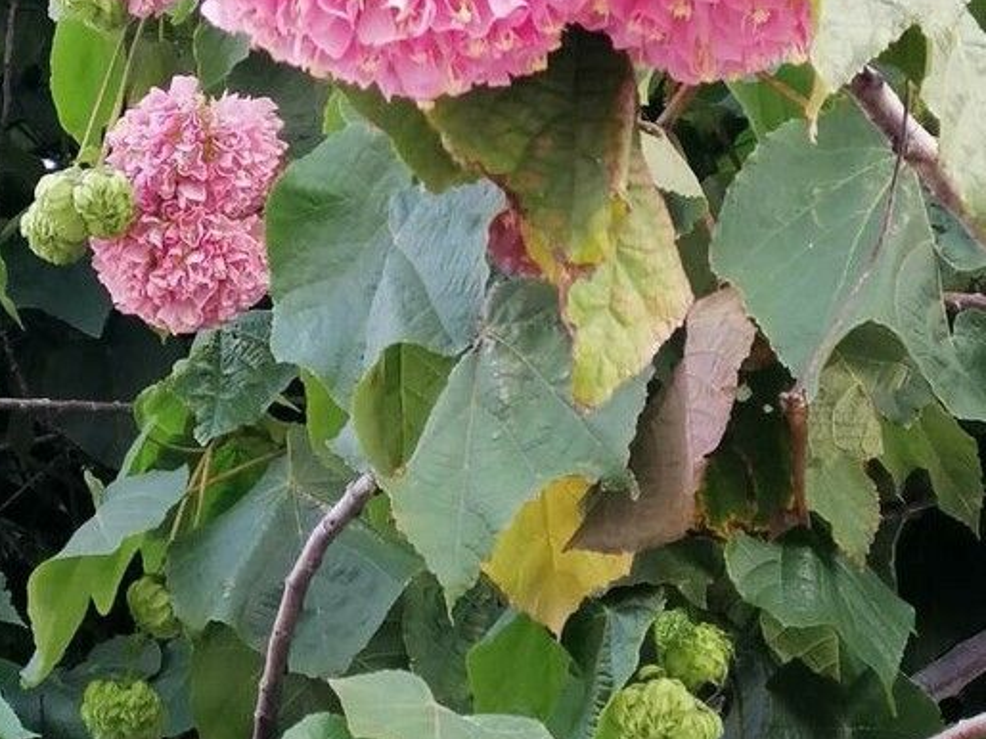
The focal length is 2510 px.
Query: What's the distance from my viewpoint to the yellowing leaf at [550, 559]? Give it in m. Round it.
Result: The camera is 0.98 m from the yellowing leaf at [550, 559].
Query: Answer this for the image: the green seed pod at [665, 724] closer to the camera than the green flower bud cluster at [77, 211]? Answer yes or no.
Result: Yes.
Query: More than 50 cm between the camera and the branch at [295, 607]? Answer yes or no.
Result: Yes.
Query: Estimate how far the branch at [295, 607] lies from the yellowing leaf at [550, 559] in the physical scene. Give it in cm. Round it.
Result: They're about 10 cm apart.
